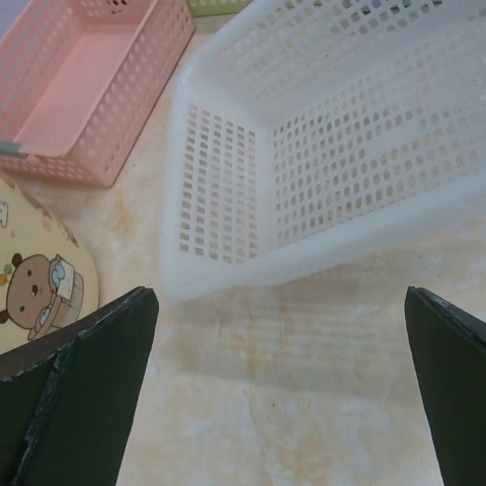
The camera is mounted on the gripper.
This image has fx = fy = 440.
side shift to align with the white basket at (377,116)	9 cm right.
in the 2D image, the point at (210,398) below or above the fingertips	Below.
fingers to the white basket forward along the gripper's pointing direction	26 cm.
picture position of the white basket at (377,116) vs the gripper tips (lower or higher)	Higher.
